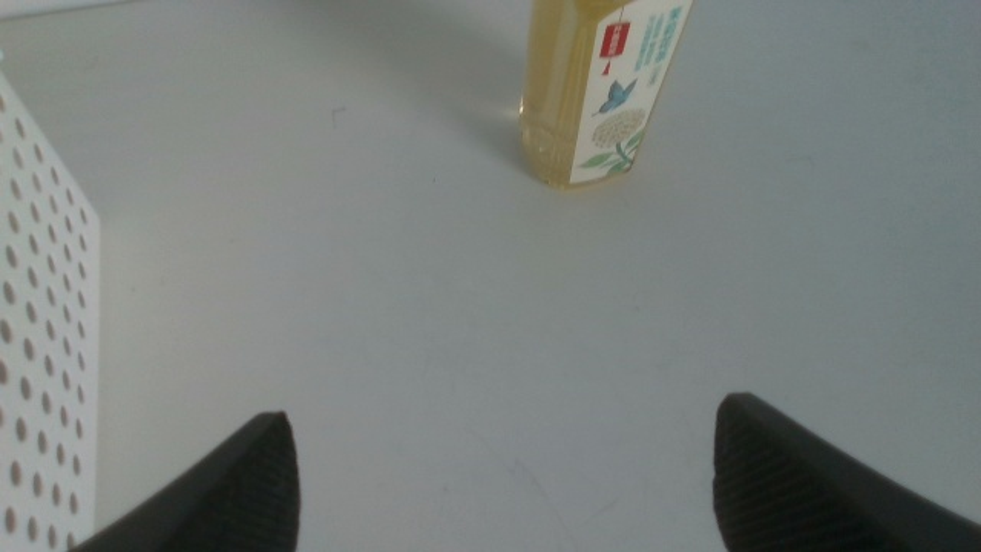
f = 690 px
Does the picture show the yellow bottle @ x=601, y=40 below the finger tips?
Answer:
no
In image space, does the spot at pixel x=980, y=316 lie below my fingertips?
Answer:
no
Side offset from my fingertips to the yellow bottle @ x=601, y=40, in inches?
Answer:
right 1.6 in
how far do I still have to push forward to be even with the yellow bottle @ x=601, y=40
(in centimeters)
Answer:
approximately 19.2 cm
